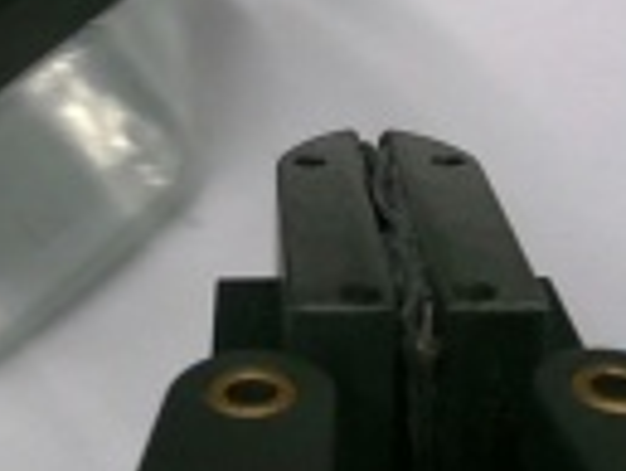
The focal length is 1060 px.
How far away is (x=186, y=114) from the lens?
0.207 metres

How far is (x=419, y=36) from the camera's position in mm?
217

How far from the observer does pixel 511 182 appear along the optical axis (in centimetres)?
20.3

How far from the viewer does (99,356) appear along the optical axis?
0.191 m

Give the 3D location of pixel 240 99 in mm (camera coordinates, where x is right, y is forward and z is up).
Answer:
(-15, 212, 28)

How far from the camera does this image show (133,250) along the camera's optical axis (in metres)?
0.199

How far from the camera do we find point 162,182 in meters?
0.197

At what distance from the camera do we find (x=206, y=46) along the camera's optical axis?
21.7 centimetres

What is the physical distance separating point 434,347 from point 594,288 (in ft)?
0.401

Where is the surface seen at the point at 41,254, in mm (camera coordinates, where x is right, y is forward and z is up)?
(-46, 178, -3)

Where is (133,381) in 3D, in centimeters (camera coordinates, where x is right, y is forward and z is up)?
(-3.2, 18.9, -2.5)

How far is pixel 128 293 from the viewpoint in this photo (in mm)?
195

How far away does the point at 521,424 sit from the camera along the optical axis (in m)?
0.076
